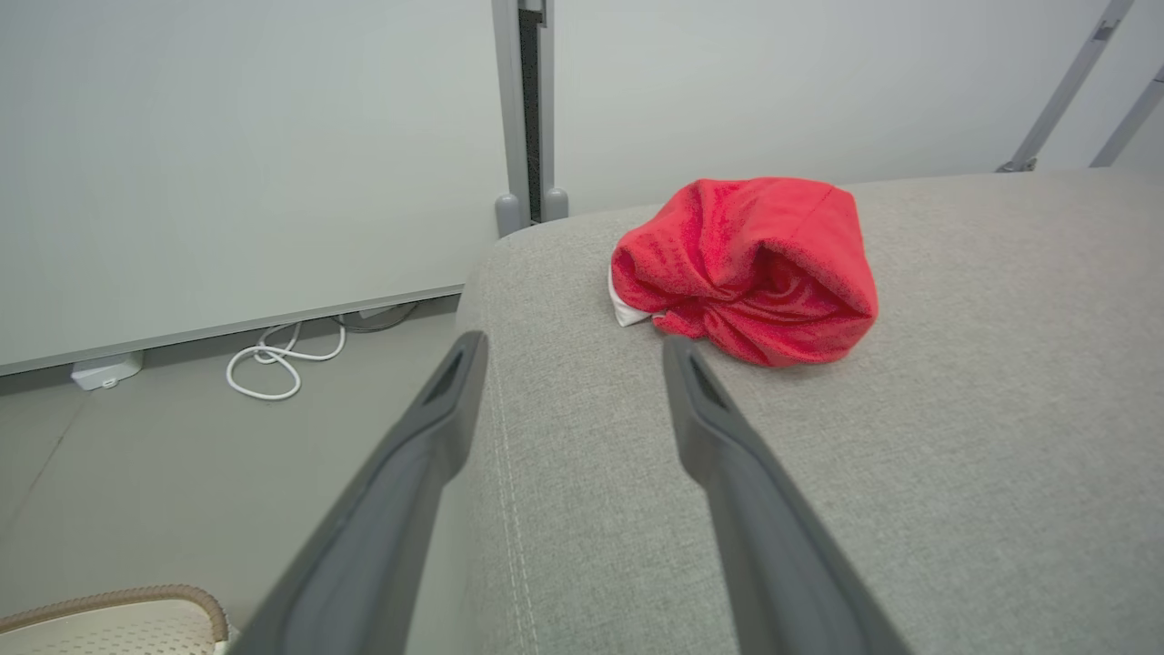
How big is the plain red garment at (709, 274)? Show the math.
Physical size ~ 14.6 cm
Edge pixels: (612, 278), (869, 268)
Apparent size = sqrt((869 - 612)**2 + (278 - 268)**2) = 257 px
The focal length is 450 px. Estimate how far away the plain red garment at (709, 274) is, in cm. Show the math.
Distance = focal length * physical size / apparent size = 450 * 14.6 / 257 = 25.6 cm
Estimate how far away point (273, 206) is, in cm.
60.1
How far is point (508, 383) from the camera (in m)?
0.298
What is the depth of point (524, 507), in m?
0.239
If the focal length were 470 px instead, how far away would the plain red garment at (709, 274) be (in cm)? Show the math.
Distance = focal length * physical size / apparent size = 470 * 14.6 / 257 = 26.7 cm
